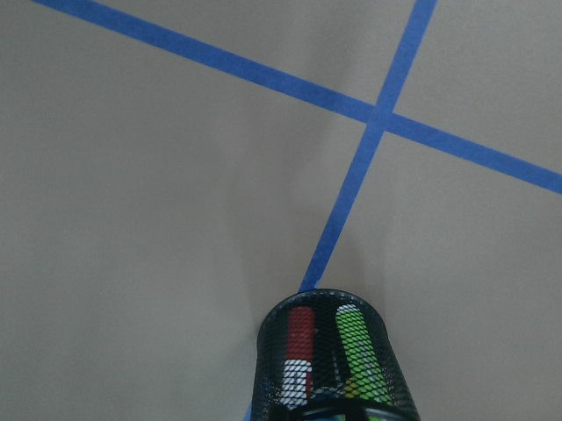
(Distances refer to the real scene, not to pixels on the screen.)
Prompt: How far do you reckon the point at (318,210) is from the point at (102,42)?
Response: approx. 143 millimeters

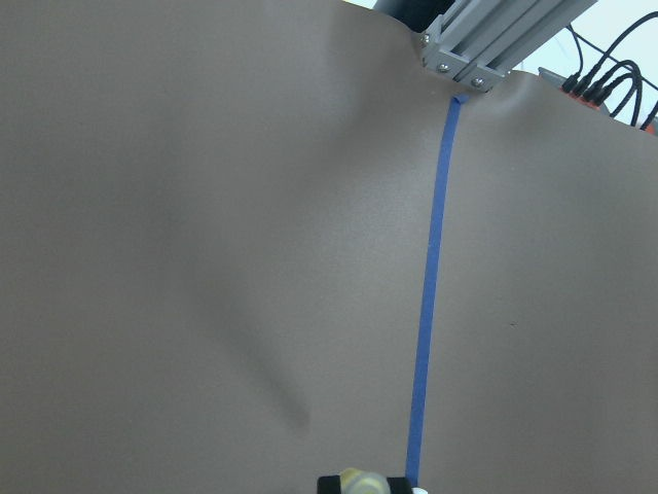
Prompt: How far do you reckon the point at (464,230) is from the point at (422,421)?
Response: approx. 143 millimeters

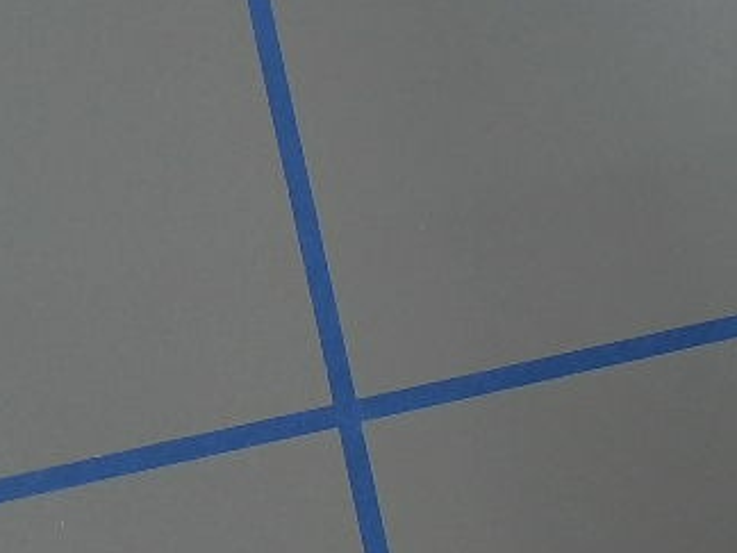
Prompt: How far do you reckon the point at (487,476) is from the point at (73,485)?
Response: approx. 177 millimeters

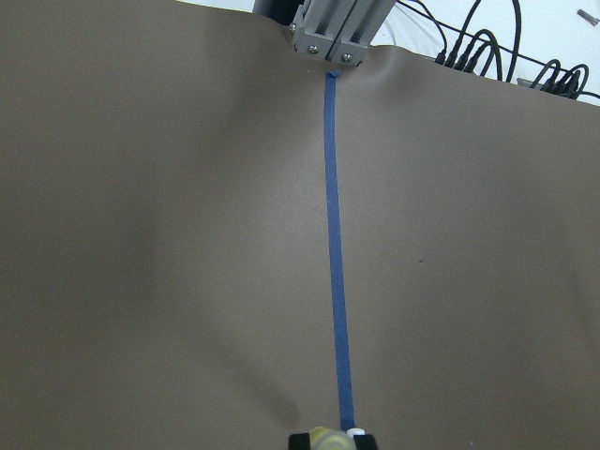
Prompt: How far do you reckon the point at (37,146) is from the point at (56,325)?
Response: approx. 121 millimeters

